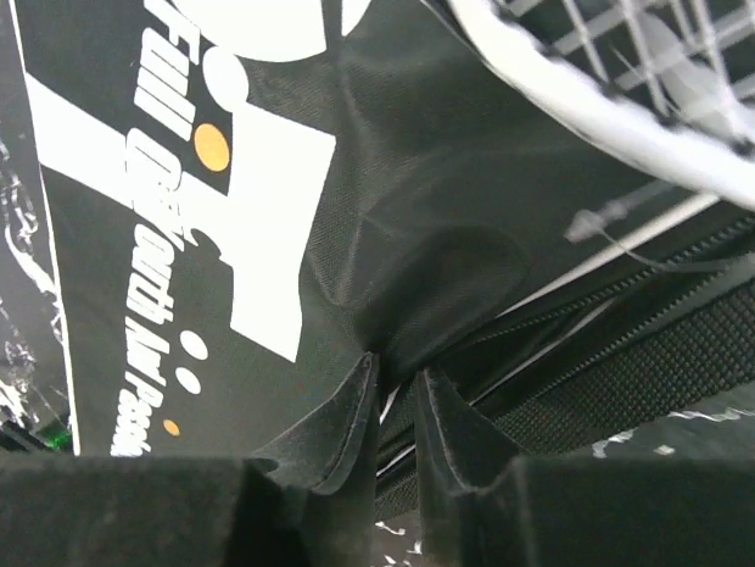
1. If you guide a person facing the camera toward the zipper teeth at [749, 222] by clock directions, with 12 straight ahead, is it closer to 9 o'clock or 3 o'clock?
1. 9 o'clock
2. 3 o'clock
1. 9 o'clock
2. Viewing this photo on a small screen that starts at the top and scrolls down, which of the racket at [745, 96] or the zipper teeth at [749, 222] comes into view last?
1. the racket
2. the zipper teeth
2. the zipper teeth
